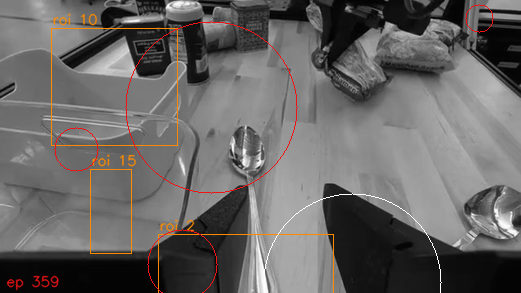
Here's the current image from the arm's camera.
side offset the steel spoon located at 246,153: Left: 2.7 centimetres
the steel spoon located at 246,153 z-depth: 27.3 centimetres
